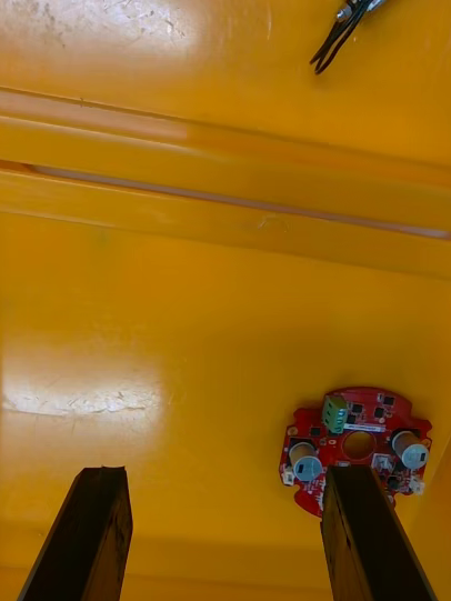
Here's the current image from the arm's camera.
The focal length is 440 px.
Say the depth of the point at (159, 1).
17.7 cm
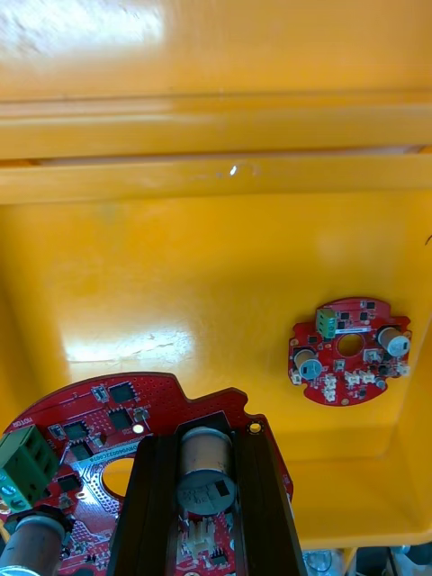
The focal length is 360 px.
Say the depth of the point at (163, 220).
21.6 cm
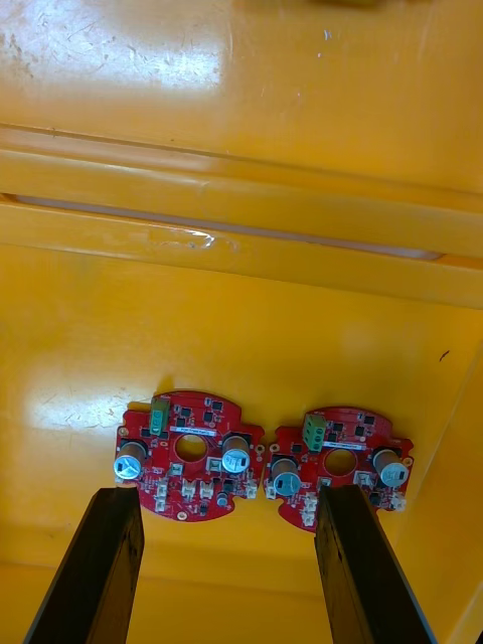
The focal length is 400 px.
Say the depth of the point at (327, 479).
24.7 cm
